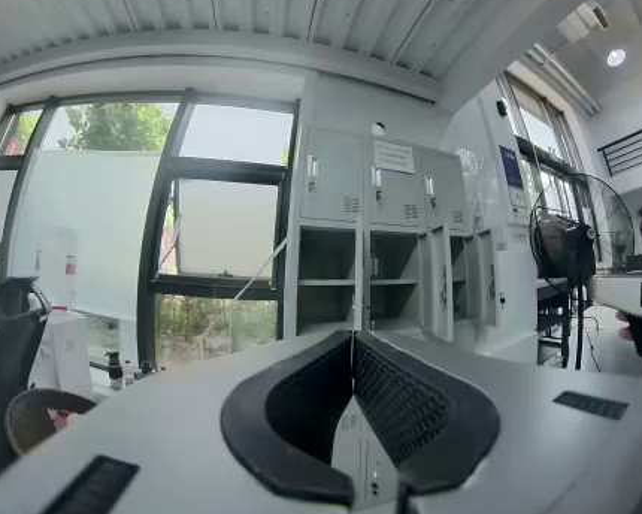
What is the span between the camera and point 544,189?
84.33 inches

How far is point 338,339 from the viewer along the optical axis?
0.105 m

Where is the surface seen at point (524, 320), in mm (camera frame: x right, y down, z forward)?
(1162, 427, 1008)

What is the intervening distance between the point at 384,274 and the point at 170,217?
160.9 centimetres

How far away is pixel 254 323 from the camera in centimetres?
167.7

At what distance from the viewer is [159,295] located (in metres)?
1.536

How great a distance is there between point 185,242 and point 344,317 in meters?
1.310

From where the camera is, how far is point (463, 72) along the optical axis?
117.4cm

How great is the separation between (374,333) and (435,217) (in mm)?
1048

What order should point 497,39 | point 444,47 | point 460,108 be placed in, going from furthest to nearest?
1. point 460,108
2. point 444,47
3. point 497,39

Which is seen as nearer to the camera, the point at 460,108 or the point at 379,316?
the point at 379,316

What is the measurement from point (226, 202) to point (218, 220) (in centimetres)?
14.6

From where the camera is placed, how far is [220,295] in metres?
1.484

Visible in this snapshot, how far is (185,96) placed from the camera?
4.773ft

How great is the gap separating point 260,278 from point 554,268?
2.726 metres

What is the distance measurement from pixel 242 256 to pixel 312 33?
5.886 ft

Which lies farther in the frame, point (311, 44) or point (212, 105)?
point (212, 105)

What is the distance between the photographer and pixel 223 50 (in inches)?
47.16

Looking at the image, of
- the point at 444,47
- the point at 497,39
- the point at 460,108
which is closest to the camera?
the point at 497,39

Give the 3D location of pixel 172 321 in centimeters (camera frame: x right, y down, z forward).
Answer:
(-111.5, 51.2, 158.3)

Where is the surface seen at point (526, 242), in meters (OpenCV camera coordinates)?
(1.942, -0.061, 1.635)

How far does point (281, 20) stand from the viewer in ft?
3.606
